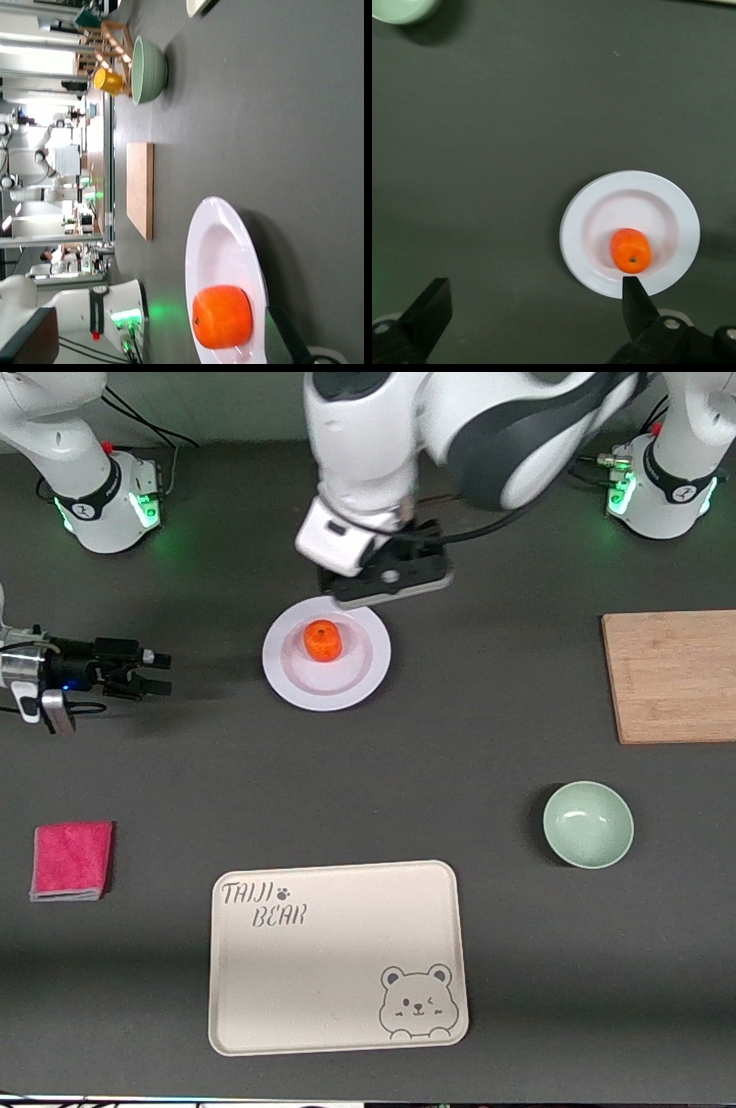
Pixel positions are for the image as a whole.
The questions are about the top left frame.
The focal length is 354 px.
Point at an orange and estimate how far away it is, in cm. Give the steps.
Pixel: (222, 317)
Opposite edges: (216, 285), (227, 347)
Span in pixels = sqrt((227 - 216)^2 + (347 - 285)^2) = 63 px
Physical span: about 6.6 cm
Depth = focal length * physical span / span in pixels = 354 * 6.6 / 63 = 37.1 cm
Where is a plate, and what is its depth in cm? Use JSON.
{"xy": [222, 238], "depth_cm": 42.7}
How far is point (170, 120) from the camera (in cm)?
69.1
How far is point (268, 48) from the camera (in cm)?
34.6
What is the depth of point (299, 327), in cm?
30.6
